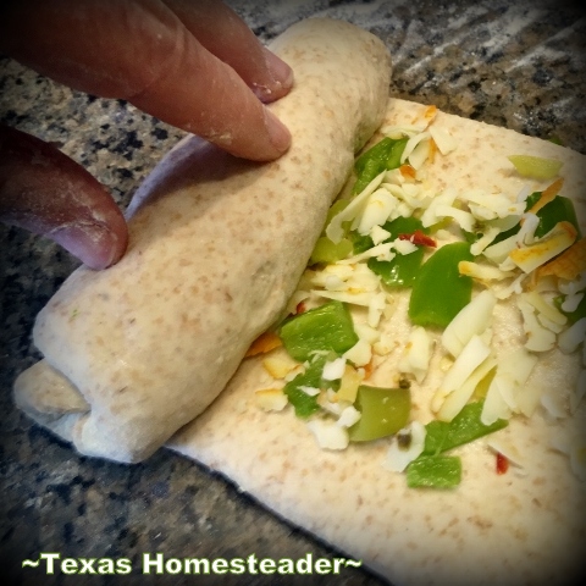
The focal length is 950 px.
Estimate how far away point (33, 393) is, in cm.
26.6
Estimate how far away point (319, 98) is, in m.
0.303
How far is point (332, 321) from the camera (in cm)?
28.4
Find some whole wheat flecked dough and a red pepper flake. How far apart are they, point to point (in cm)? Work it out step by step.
Whole wheat flecked dough: pixel (205, 260), depth ≈ 27.0 cm
Red pepper flake: pixel (419, 238), depth ≈ 29.6 cm
Difference across the image ≈ 6.5 cm
Depth difference = 29.6 - 27.0 = 2.6 cm
Total distance = √(difference across the image² + depth difference²) = √(6.5² + 2.6²) = 7.0 cm
